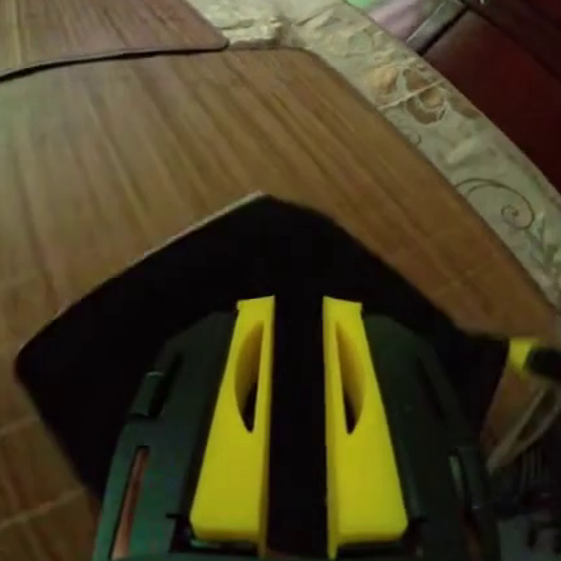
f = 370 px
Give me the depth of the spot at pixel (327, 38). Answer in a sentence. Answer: From where the picture was taken, the spot at pixel (327, 38) is about 29.8 inches away.
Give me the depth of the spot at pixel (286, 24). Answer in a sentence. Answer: From where the picture was taken, the spot at pixel (286, 24) is about 30.0 inches away.
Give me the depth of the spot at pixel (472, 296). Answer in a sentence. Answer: From where the picture was taken, the spot at pixel (472, 296) is about 18.1 inches away.
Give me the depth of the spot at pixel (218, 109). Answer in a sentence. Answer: From where the picture was taken, the spot at pixel (218, 109) is about 20.3 inches away.
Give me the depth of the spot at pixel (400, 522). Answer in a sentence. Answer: From where the picture was taken, the spot at pixel (400, 522) is about 2.3 inches away.
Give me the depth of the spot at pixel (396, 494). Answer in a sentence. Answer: From where the picture was taken, the spot at pixel (396, 494) is about 2.4 inches away.
